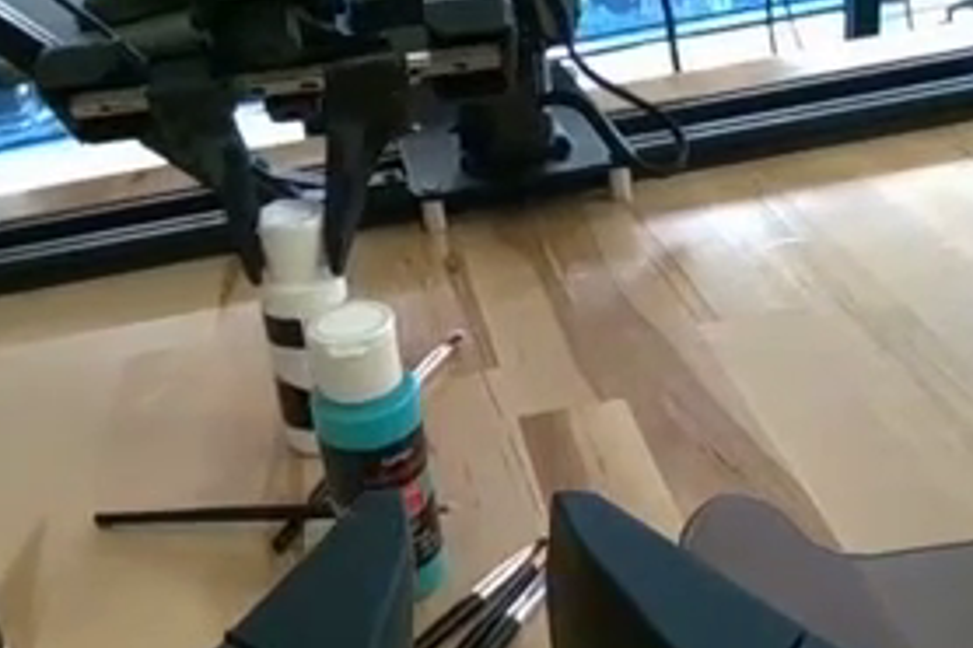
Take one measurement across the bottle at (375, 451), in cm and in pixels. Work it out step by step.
True size ≈ 3.2 cm
Endpoints: (324, 460), (424, 443)
Apparent size = √((424 - 324)² + (460 - 443)²) = 101 px
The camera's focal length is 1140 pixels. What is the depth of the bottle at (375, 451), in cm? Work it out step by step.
Depth = focal length × true size / apparent size = 1140 × 3.2 / 101 = 36.1 cm
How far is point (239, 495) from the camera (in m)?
0.448
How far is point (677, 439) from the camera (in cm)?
43.4
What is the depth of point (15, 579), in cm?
42.3
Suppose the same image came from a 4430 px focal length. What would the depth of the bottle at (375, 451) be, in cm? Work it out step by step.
Depth = focal length × true size / apparent size = 4430 × 3.2 / 101 = 140.4 cm
